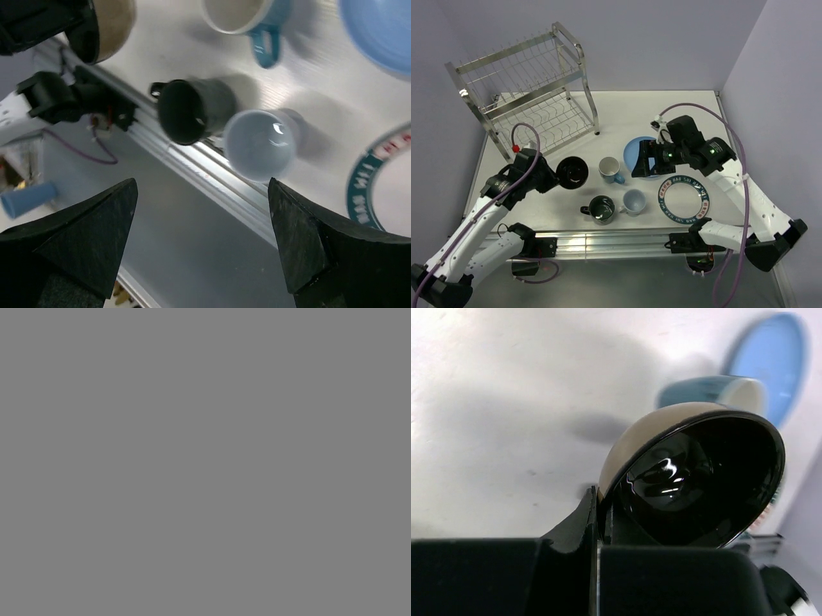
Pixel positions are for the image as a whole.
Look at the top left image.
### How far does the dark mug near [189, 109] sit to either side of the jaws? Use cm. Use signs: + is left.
+3.0

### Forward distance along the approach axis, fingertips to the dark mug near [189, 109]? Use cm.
22.7

